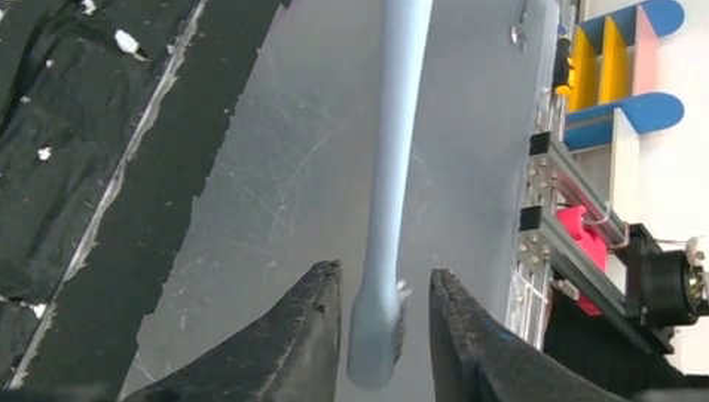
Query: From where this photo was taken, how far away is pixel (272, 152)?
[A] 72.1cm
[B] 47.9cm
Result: B
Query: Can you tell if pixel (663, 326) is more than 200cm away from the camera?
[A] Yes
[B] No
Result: B
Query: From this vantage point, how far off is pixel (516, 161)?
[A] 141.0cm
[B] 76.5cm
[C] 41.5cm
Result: B
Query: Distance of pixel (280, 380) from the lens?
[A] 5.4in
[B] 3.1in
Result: B
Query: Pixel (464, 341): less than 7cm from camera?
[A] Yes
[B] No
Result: B
